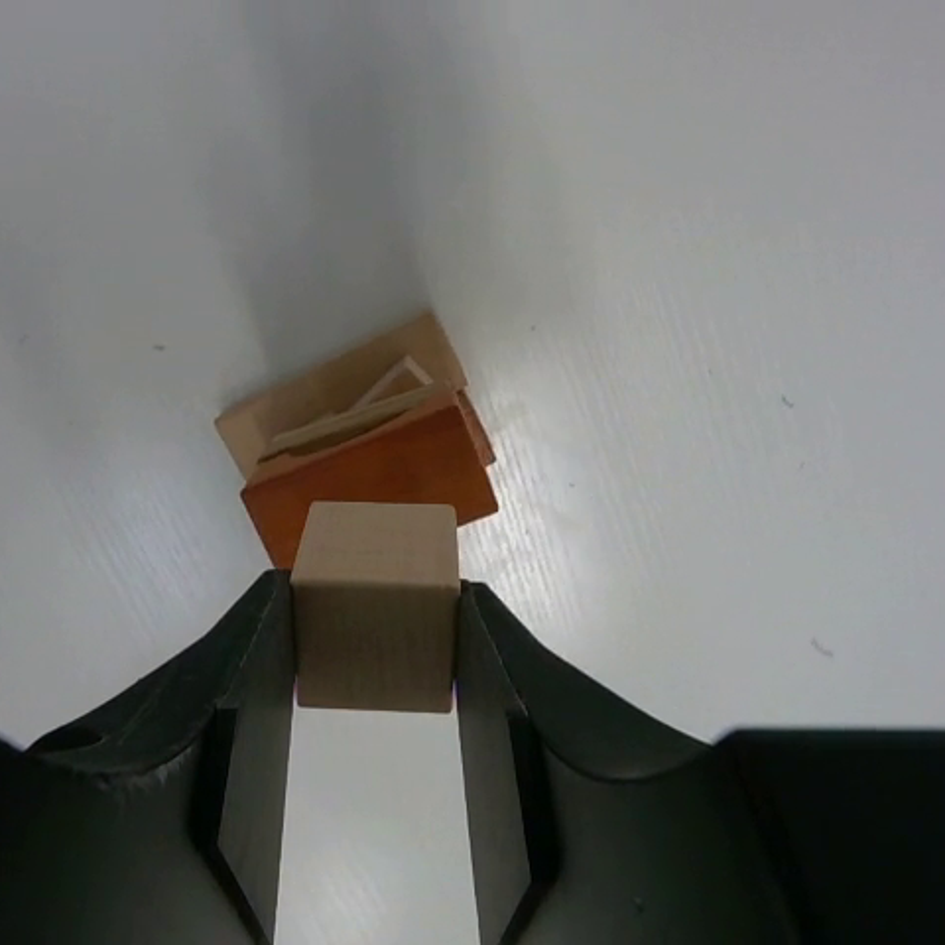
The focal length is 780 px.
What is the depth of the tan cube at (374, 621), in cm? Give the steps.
Physical size ≈ 3.9 cm
Edges: (372, 708), (378, 504)
Size in pixels = √((378 − 372)² + (708 − 504)²) = 204 px
Distance from the camera = focal length × physical size / size in pixels = 780 × 3.9 / 204 = 14.9 cm
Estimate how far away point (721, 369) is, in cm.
28.5
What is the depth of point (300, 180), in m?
0.271
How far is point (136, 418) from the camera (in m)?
0.297
